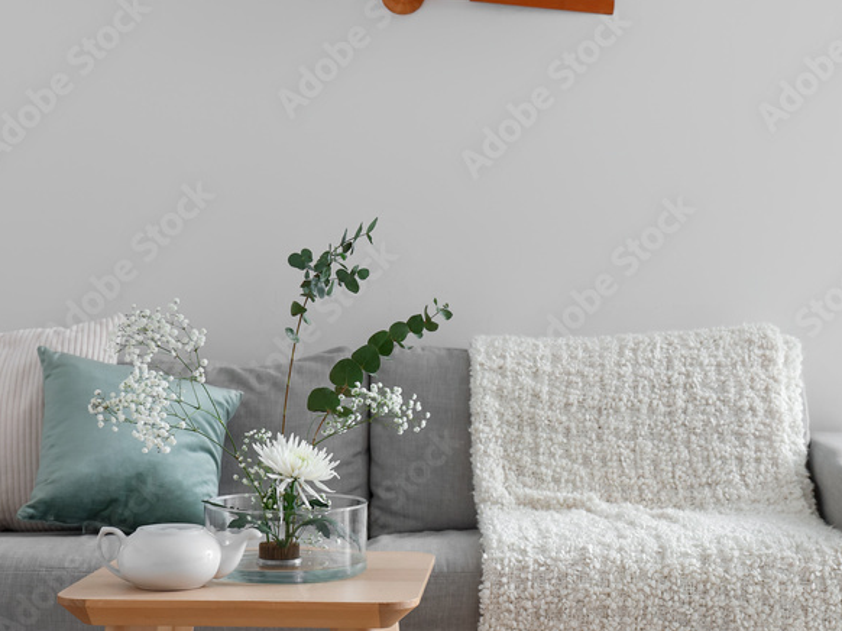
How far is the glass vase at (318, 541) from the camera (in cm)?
170.3
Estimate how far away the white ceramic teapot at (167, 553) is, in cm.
158.9
